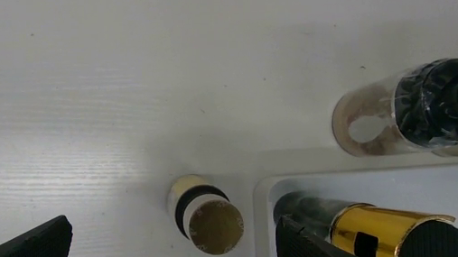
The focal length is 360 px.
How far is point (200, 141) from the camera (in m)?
0.32
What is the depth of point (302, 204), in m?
0.29
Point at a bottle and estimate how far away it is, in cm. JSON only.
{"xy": [418, 110], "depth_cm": 23.0}
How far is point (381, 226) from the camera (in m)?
0.18
